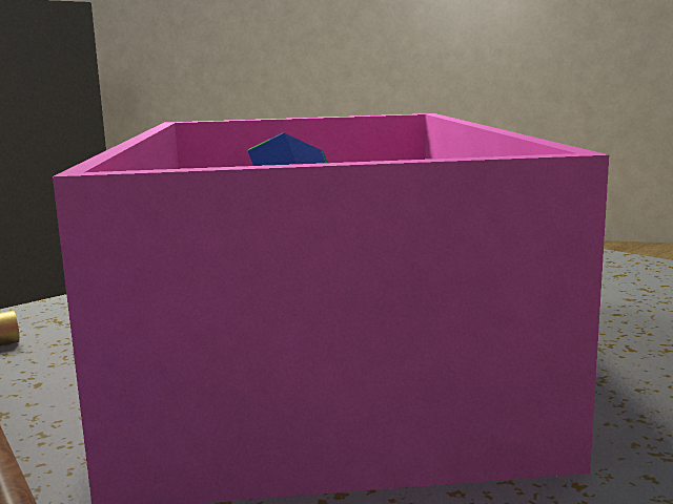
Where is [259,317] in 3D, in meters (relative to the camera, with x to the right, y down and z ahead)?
(-0.037, 0.032, 0.358)

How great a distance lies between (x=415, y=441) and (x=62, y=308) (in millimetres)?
446

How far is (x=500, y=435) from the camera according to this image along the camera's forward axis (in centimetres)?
38.5

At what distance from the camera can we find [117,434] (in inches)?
14.38

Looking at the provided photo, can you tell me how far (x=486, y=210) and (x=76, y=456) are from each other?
0.272 meters

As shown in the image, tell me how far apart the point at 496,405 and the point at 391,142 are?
0.383m

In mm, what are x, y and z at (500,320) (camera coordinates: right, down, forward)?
(82, 34, 370)

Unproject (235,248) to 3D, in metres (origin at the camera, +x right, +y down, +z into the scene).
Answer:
(-0.048, -0.002, 0.349)

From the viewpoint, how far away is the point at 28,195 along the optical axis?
266.9 centimetres

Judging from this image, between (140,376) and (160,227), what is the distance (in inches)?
2.95

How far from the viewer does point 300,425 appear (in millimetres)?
373

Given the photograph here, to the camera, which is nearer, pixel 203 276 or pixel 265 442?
pixel 203 276

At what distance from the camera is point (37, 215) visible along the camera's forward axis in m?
2.701

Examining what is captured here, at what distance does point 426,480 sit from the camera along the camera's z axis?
0.387 meters

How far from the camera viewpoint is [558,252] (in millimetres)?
364

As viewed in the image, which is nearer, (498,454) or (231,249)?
(231,249)

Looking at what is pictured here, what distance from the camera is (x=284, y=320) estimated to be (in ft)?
1.179

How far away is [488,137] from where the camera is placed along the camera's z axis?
0.511 metres

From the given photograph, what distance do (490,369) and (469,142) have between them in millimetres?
234

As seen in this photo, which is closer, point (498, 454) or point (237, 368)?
point (237, 368)

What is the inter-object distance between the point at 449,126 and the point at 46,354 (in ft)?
1.234
